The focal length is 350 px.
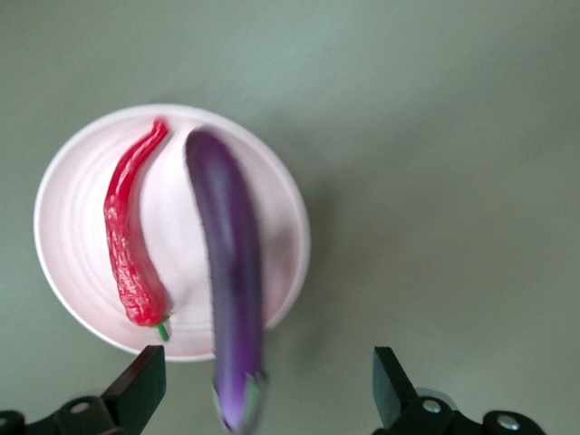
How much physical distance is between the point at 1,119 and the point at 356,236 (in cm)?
28.1

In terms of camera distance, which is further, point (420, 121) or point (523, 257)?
point (523, 257)

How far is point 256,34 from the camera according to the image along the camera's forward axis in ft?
0.804

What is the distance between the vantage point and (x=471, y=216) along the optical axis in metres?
0.287

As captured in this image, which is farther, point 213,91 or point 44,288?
point 44,288

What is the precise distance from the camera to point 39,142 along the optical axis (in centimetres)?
26.0

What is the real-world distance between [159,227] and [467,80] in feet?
0.852

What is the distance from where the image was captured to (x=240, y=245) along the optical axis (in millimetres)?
239

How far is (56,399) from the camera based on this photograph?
323 millimetres

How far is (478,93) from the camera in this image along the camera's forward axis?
0.855 feet

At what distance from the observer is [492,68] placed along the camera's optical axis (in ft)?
0.840

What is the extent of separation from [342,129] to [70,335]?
11.44 inches

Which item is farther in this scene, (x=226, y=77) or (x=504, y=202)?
(x=504, y=202)

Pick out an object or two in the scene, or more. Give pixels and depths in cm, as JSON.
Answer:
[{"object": "chili", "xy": [127, 236], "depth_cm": 25.9}, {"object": "eggplant", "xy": [228, 264], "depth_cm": 23.9}, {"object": "pink plate", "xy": [68, 191], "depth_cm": 26.1}]

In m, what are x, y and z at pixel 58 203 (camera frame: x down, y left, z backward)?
(-0.013, 0.175, -0.261)

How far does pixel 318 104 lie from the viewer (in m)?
0.259

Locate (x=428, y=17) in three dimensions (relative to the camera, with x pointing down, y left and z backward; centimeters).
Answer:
(-14.4, -9.5, -24.5)

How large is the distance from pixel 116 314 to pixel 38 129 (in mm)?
155
